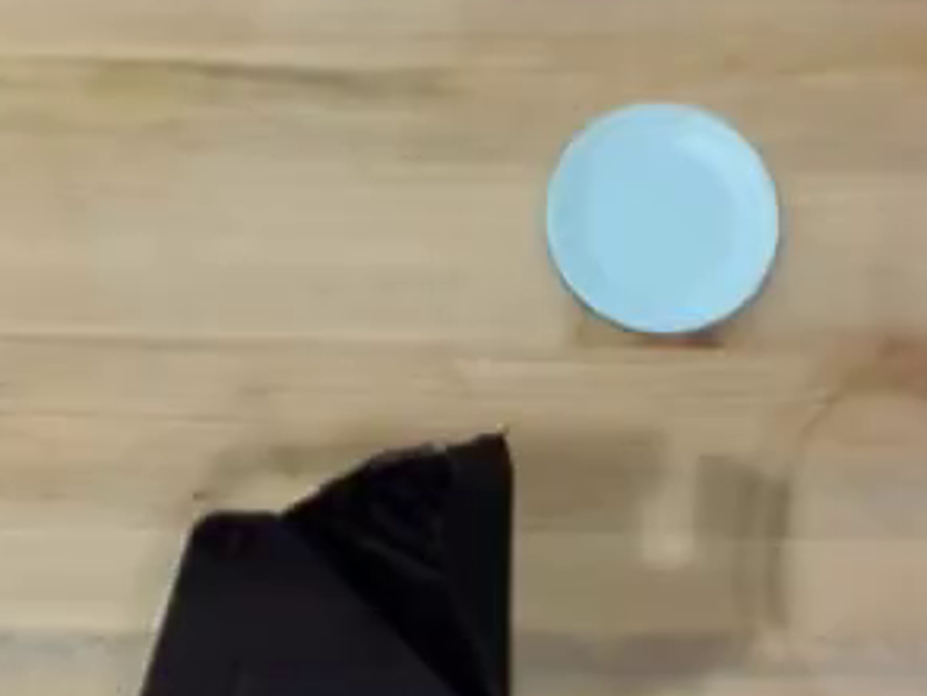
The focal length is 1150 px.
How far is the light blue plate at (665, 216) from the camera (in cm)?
57.5
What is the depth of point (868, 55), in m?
0.586
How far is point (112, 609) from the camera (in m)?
0.536
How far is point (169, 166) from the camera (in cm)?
56.0
